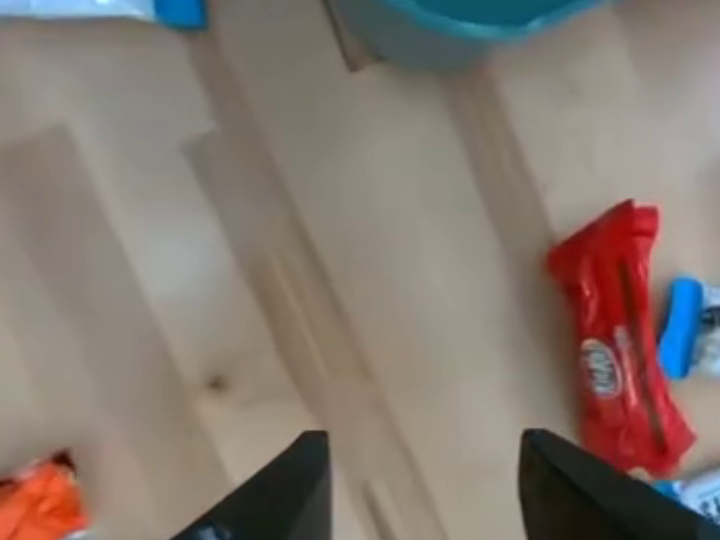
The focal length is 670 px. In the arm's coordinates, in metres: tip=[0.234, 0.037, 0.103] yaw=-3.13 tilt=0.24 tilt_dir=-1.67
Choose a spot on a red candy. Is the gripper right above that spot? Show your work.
Red candy: pixel (638, 435)
Going straight down, the gripper lands at: (403, 366)
Error right in the picture ~ 0.074 m
Error up in the picture ~ -0.020 m
Picture right, in the arm's axes = (cos(yaw), sin(yaw)) = (cos(-3.13), sin(-3.13)) = (-1.000, -0.012)
Picture up, in the arm's axes = (-sin(yaw), cos(yaw)) = (0.012, -1.000)
Move = error right * picture right + error up * picture up = 0.074 * (-1.000, -0.012) + (-0.020) * (0.012, -1.000) = (-0.074, 0.019) m
Goal = tip + move = (0.234, 0.037) + (-0.074, 0.019) = (0.160, 0.056) m
Length of the move = sqrt((-0.074)**2 + 0.019**2) = 0.076 m
Lined up (within 0.02 m)? 0.076 >= 0.02, so no
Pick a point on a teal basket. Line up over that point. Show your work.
Teal basket: pixel (431, 25)
Going straight down, the gripper lands at: (403, 366)
Error right in the picture ~ 0.000 m
Error up in the picture ~ 0.080 m
Picture right, in the arm's axes = (cos(yaw), sin(yaw)) = (cos(-3.13), sin(-3.13)) = (-1.000, -0.012)
Picture up, in the arm's axes = (-sin(yaw), cos(yaw)) = (0.012, -1.000)
Move = error right * picture right + error up * picture up = 0.000 * (-1.000, -0.012) + 0.080 * (0.012, -1.000) = (0.001, -0.080) m
Goal = tip + move = (0.234, 0.037) + (0.001, -0.080) = (0.235, -0.043) m
Length of the move = sqrt(0.001**2 + (-0.080)**2) = 0.080 m
Lined up before the move (within 0.02 m)? 0.080 >= 0.02, so no
